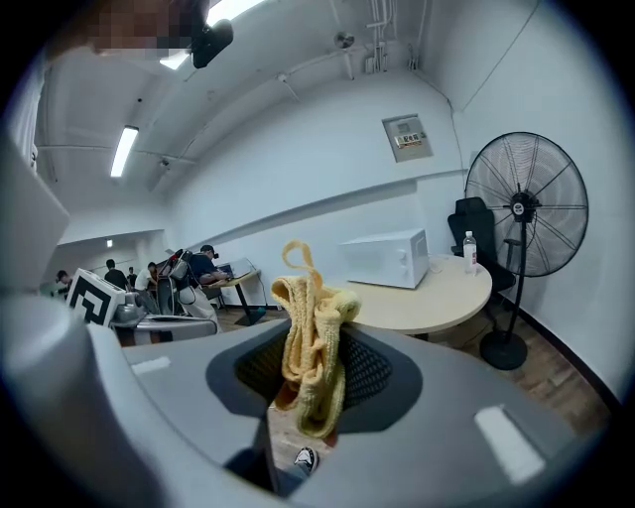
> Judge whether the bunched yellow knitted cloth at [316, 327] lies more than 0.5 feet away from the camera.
no
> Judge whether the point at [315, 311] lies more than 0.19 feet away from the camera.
yes
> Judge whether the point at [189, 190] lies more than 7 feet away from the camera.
yes
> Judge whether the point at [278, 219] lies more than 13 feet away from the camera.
no
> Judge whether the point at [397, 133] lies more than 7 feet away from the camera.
no
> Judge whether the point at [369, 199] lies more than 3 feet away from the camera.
yes
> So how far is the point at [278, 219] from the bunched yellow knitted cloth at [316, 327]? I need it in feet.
7.2 feet
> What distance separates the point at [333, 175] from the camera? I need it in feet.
5.5 feet
